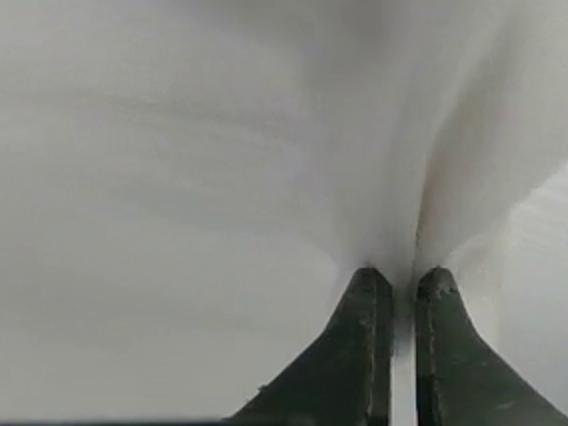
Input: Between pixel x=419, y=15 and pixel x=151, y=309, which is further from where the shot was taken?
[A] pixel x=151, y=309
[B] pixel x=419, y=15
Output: [A] pixel x=151, y=309
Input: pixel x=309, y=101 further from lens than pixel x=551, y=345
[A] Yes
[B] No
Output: [B] No
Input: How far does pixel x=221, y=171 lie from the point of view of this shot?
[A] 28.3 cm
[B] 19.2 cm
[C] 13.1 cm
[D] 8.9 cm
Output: [B] 19.2 cm
